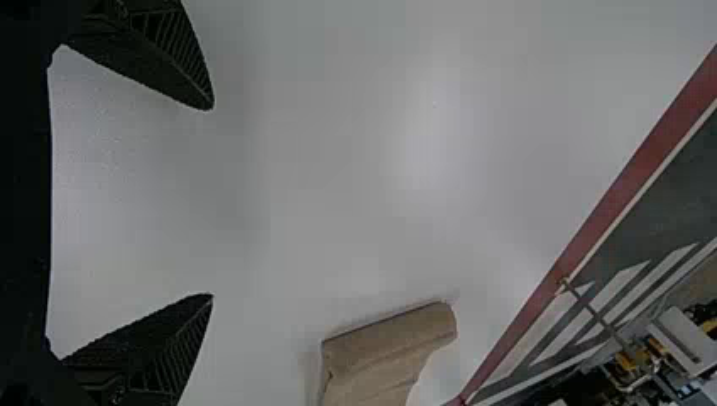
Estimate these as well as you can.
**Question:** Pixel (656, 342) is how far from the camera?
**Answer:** About 650.3 centimetres from the camera.

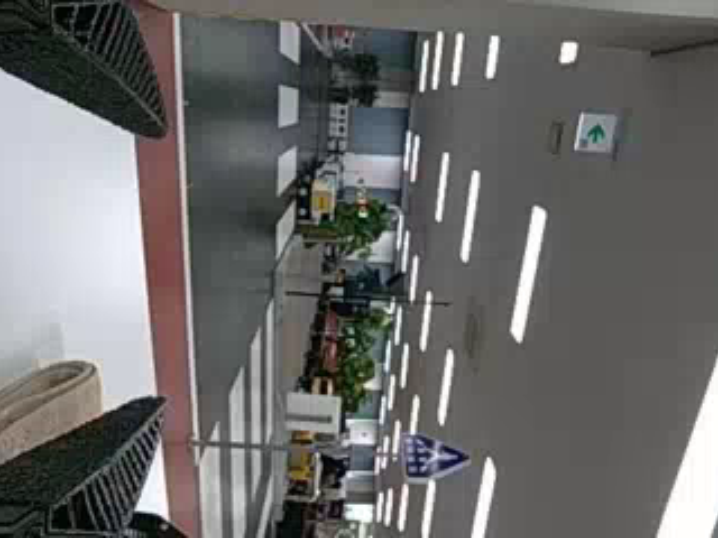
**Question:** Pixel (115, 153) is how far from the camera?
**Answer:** About 54.6 centimetres from the camera.

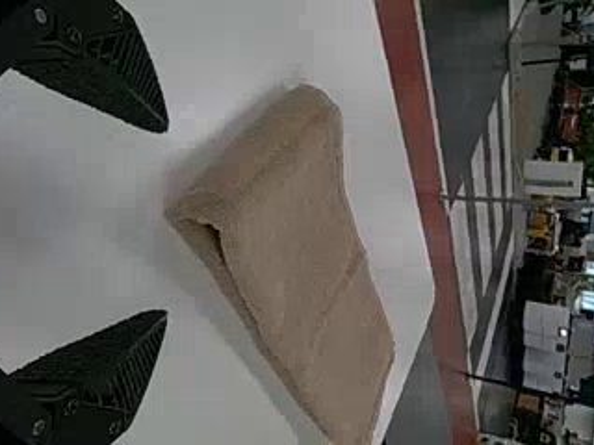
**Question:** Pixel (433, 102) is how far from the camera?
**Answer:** About 315.6 centimetres from the camera.

